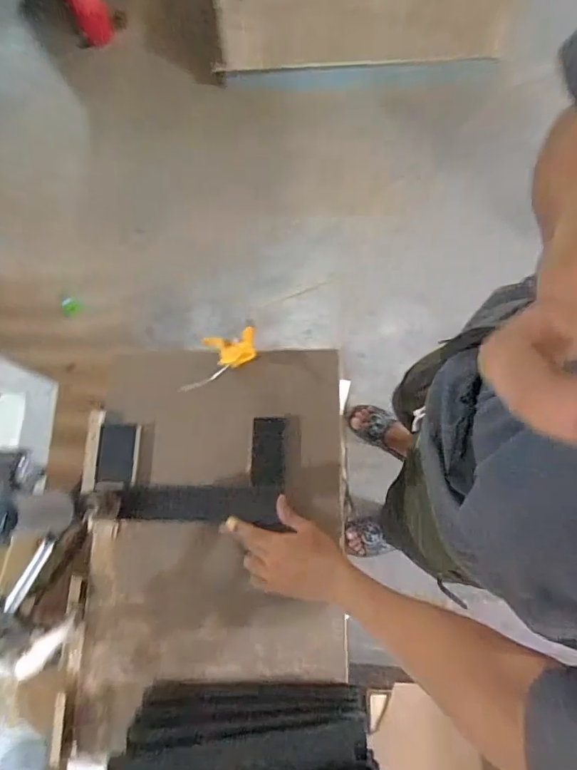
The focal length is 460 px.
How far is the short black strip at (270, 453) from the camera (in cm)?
72.1
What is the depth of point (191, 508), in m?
0.70
